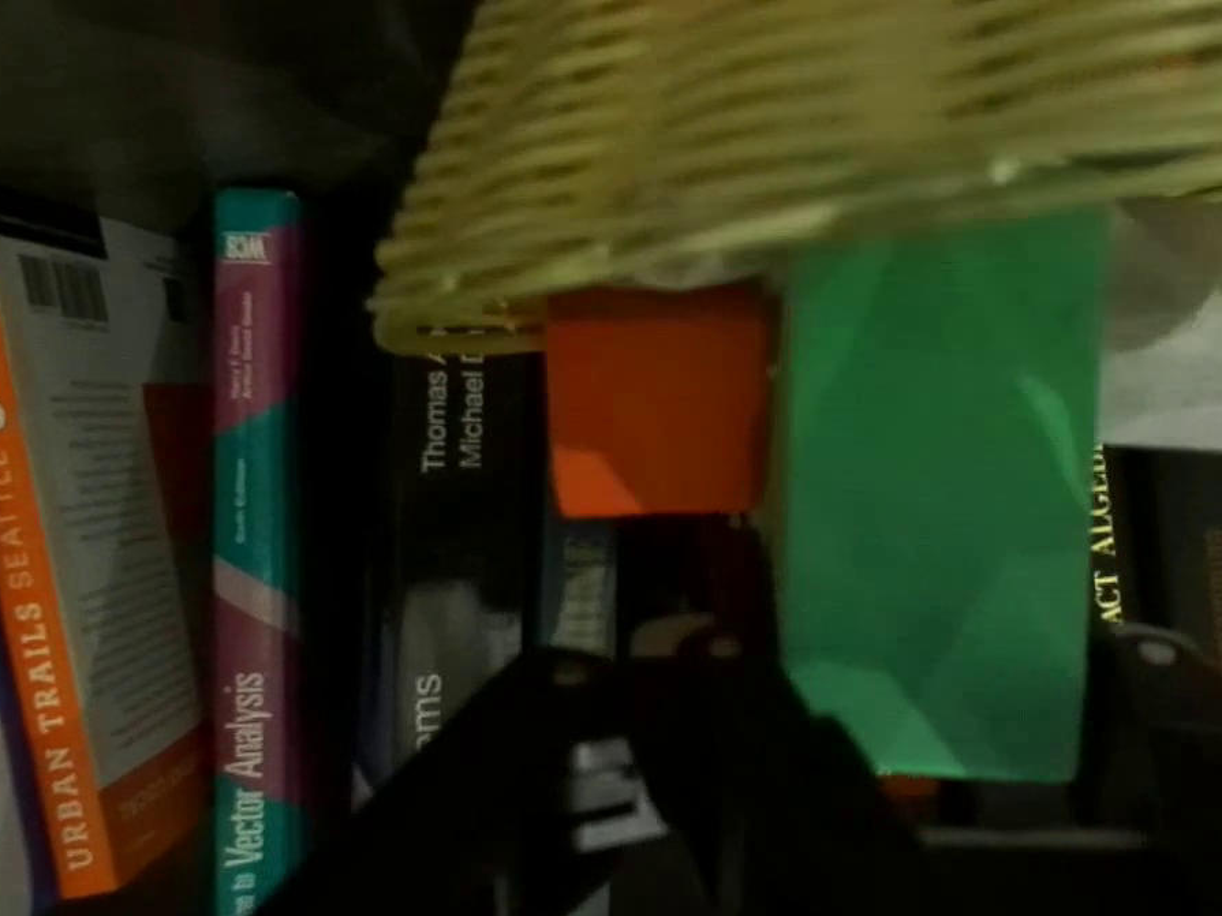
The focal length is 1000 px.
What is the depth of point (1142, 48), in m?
0.097
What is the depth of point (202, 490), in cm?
31.3
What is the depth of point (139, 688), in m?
0.264
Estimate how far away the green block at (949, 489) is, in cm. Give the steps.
True size: about 3.9 cm
Edge pixels: (783, 481), (1087, 497)
Size in the image = sqrt((1087 - 783)^2 + (497 - 481)^2) = 304 px
Distance from the camera = focal length * true size / size in the image = 1000 * 3.9 / 304 = 12.8 cm
